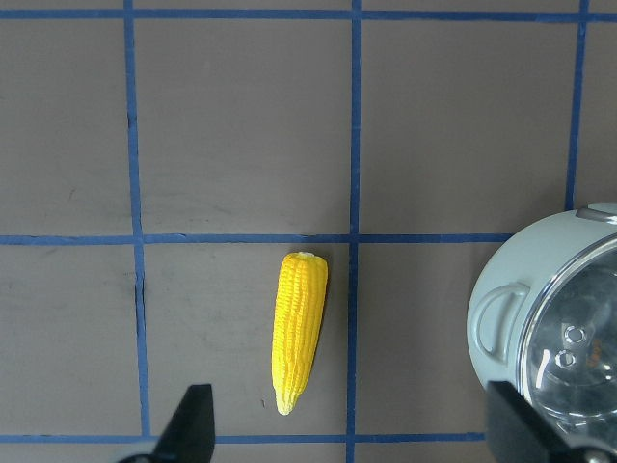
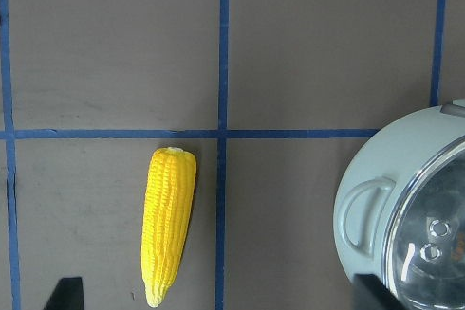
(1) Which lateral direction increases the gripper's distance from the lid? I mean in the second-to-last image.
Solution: left
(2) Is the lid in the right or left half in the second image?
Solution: right
